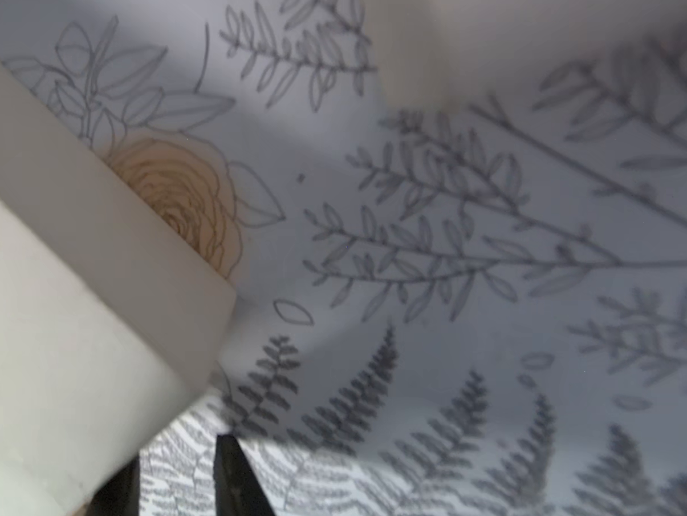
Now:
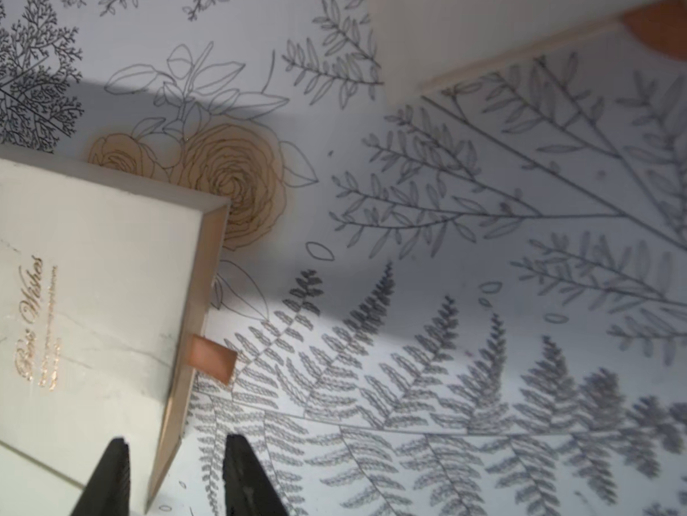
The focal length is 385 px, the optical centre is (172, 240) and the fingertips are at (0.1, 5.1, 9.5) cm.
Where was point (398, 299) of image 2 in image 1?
[402, 375]
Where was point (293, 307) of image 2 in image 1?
[262, 382]
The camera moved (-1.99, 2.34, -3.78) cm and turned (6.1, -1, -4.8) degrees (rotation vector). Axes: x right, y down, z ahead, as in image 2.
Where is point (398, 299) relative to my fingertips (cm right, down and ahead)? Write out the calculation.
In image 1: (402, 375)
Lens distortion: small
Without the rotation = (402, 375) rotated by (-6.1, 1, 4.8) degrees = (408, 445)
Shift in y = 445 − 299 = 146 px
Pixels from centre = 445 − 240 = 205 px
Depth = (focal length × move down − pixels from centre × move ahead) / shift = (385 × 2.34 − 205 × (-3.78)) / 146 = (900.9 − (-774.9)) / 146 = 1675.8 / 146 = 11.5 cm
Right of the camera = (x − centre x) × depth / focal length = (398 − 172) × 11.5 / 385 = 6.8 cm
Down from the camera = (y − centre y) × depth / focal length = (299 − 240) × 11.5 / 385 = 1.8 cm
Offset = (right, down, depth) − fingertips = (6.8, 1.8, 11.5) − (0.1, 5.1, 9.5) = (6.7, -3.3, 2.0) cm
Between the fingers? no
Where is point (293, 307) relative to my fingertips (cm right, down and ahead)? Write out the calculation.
In image 1: (262, 382)
Lens distortion: small
Without the rotation = (262, 382) rotated by (-6.1, 1, 4.8) degrees = (259, 439)
Shift in y = 439 − 307 = 132 px
Pixels from centre = 439 − 240 = 199 px
Depth = (focal length × move down − pixels from centre × move ahead) / shift = (385 × 2.34 − 199 × (-3.78)) / 132 = (900.9 − (-752.22)) / 132 = 1653.12 / 132 = 12.5 cm
Right of the camera = (x − centre x) × depth / focal length = (293 − 172) × 12.5 / 385 = 3.9 cm
Down from the camera = (y − centre y) × depth / focal length = (307 − 240) × 12.5 / 385 = 2.2 cm
Offset = (right, down, depth) − fingertips = (3.9, 2.2, 12.5) − (0.1, 5.1, 9.5) = (3.8, -2.9, 3.0) cm
Between the fingers? no
